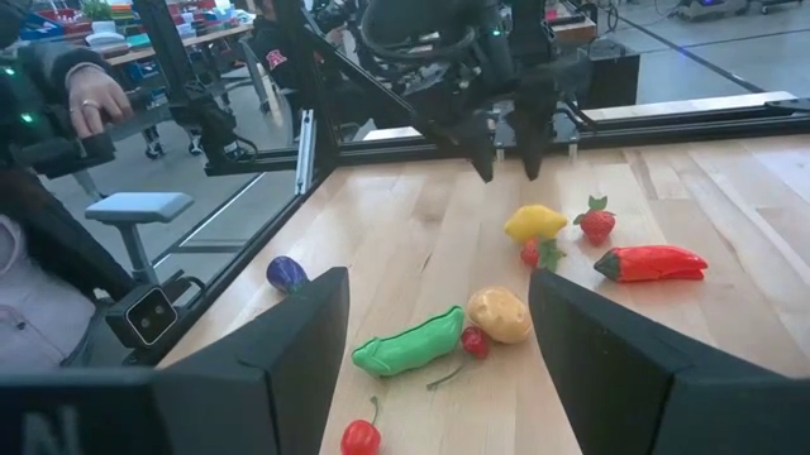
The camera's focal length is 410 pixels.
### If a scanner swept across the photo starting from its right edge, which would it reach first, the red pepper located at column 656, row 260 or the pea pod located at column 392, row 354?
the red pepper

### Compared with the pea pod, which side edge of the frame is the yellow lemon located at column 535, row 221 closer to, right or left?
right

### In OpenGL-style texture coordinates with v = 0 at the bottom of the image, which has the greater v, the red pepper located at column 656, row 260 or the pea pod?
the red pepper

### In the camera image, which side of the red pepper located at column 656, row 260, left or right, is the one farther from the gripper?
right

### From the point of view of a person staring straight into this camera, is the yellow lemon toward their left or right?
left

